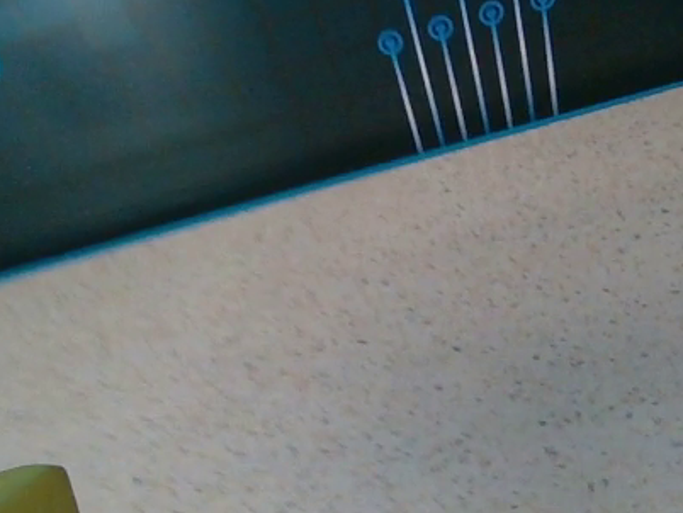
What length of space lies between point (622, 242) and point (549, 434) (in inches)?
5.35

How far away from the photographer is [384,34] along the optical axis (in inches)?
18.41

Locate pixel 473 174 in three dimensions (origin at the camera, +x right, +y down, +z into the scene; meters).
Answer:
(0.096, -0.060, 0.477)

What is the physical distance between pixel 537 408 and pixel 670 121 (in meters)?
0.250

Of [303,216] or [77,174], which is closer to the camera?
[303,216]

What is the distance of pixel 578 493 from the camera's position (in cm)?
29.2

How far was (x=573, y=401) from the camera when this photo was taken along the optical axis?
324 mm

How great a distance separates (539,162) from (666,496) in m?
0.252

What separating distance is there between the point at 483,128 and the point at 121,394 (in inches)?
12.86

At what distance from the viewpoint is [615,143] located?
451mm

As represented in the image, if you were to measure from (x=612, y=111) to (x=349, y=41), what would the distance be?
0.201 metres

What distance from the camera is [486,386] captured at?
34.7 cm

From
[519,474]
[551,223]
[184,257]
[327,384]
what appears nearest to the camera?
[519,474]

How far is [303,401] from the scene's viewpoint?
14.89 inches

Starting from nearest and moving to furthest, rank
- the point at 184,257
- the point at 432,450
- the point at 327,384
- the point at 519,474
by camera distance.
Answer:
the point at 519,474 < the point at 432,450 < the point at 327,384 < the point at 184,257

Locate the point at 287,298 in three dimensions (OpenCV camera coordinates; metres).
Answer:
(-0.035, 0.027, 0.444)

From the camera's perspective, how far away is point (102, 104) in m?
0.497

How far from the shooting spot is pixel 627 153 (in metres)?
0.441

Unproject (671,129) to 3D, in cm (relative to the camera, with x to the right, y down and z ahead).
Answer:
(22.9, -8.8, 44.3)

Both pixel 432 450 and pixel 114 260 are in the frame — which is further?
pixel 114 260

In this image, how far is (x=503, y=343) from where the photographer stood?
363 millimetres

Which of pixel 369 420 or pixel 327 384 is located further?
pixel 327 384

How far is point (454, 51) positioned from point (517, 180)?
107mm
